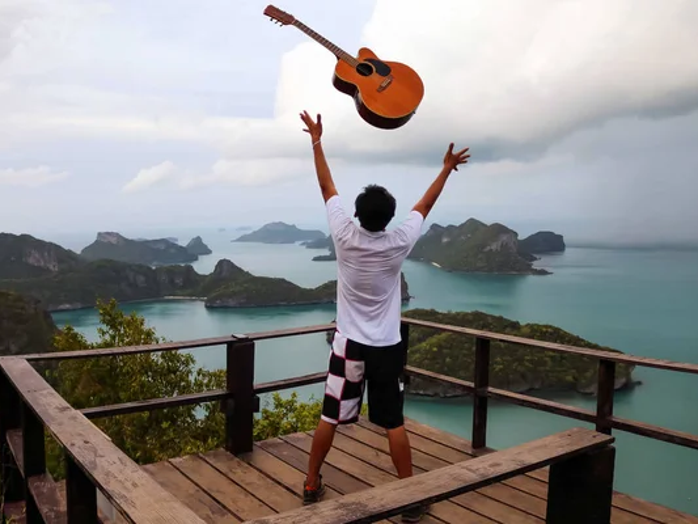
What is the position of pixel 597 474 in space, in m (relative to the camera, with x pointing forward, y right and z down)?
(1.54, 0.62, 0.53)

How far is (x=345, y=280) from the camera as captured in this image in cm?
258

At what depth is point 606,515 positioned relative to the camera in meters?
1.52

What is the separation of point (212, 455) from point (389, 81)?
2.25m

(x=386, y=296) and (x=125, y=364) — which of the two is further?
(x=125, y=364)

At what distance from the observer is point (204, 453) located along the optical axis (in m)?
3.50

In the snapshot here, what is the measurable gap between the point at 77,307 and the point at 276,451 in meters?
66.5

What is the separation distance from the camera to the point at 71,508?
5.24ft

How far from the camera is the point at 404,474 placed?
2.69 m

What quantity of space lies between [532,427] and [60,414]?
44702mm

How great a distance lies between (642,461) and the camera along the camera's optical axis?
44089 mm

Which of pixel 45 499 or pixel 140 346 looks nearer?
pixel 45 499

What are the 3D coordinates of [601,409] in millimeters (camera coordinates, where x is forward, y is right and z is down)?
(3016, 1237, 721)

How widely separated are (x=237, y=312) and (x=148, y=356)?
169ft

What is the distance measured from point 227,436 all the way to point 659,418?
5064cm

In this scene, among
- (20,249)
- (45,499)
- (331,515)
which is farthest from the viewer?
(20,249)

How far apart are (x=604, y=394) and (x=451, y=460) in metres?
0.95

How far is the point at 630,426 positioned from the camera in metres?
2.90

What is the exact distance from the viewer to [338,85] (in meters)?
3.19

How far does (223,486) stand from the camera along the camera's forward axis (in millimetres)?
3111

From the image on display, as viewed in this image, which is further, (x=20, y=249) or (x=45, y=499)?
(x=20, y=249)

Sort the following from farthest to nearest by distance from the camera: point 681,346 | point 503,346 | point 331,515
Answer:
point 681,346 → point 503,346 → point 331,515

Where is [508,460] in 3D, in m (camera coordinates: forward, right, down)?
(1.43, 0.37, 0.46)
